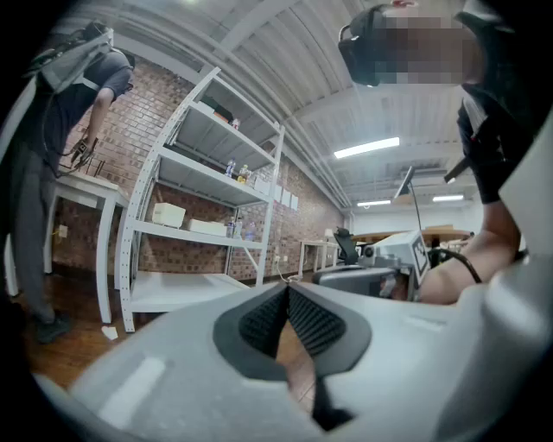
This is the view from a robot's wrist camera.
If I'm looking through this camera, how far away is pixel column 325, row 256? Answer in feet.
7.3
If I'm looking through this camera, how far away is pixel column 290, row 132? Answer in feet.
6.5
If I'm looking through this camera, how far away is pixel column 326, row 127? Answer in feet.
7.0
If I'm looking through this camera, how far away is pixel column 364, row 140? Answer in feet.
7.3
If I'm looking through this camera, how far away is pixel column 209, row 239? Answer in feet.
2.4
